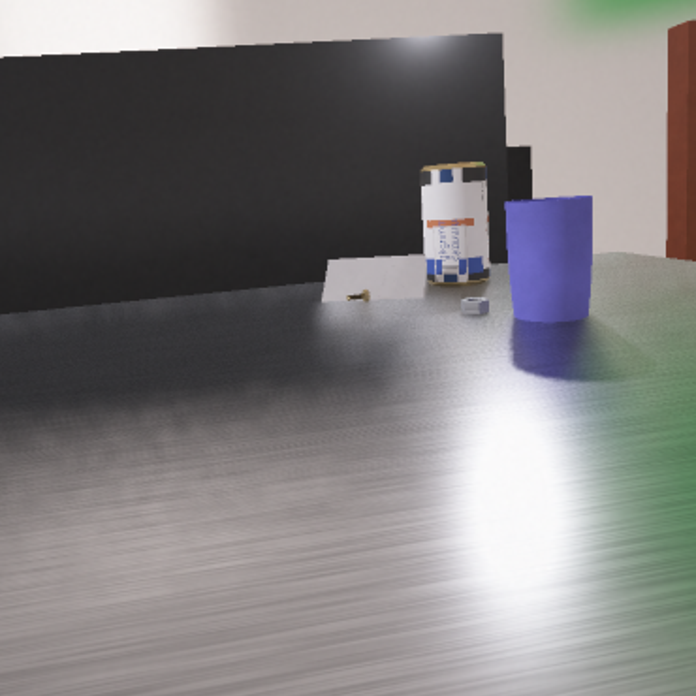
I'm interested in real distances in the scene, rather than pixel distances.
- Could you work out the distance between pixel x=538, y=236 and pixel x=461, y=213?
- 0.185 m
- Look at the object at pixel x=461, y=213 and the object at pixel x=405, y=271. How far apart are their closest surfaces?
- 0.020 m
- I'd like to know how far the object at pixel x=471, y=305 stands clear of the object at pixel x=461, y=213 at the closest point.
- 0.118 m
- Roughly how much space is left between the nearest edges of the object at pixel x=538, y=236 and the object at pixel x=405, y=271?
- 0.111 m
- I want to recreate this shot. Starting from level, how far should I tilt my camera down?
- 14°
